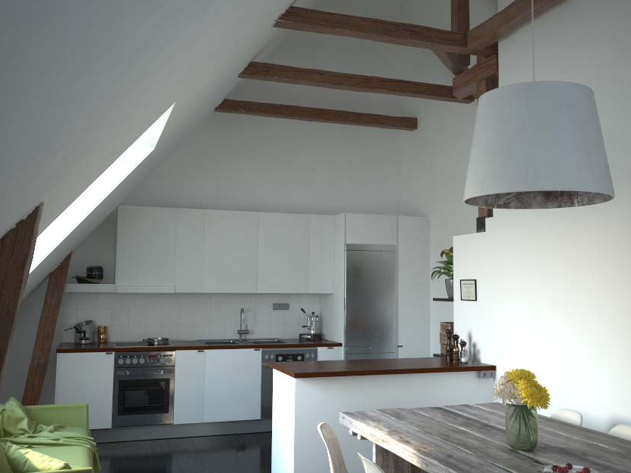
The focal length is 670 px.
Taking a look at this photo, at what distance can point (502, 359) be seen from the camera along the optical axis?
525 centimetres

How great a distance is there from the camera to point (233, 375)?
276 inches

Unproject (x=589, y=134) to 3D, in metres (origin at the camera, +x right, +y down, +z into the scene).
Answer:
(1.22, -0.46, 2.95)

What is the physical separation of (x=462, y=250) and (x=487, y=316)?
68cm

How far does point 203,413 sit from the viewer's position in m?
6.90

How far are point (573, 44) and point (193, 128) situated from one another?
4.03 meters

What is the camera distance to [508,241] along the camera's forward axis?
17.1 ft

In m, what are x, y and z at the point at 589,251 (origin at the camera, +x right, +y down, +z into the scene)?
(1.80, 0.10, 4.36)

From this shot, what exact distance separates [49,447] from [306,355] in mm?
3185

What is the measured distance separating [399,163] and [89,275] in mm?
3999

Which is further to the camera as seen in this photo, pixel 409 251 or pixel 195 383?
pixel 409 251

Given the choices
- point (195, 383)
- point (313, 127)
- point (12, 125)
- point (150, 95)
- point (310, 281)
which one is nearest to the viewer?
point (12, 125)

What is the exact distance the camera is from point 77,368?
6555 mm

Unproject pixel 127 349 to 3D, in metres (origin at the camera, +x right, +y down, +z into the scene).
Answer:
(-1.86, 1.12, 6.71)

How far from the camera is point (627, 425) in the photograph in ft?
11.8

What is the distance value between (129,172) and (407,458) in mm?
3120

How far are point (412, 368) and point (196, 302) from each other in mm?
3318

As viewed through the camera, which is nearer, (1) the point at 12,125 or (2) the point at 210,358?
(1) the point at 12,125

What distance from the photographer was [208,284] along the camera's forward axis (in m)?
7.29

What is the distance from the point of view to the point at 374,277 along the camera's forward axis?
24.8 feet

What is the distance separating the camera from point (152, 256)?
23.4 feet

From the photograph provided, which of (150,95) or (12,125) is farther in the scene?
(150,95)

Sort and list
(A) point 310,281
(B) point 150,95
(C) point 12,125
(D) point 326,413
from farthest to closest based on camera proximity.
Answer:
(A) point 310,281, (D) point 326,413, (B) point 150,95, (C) point 12,125
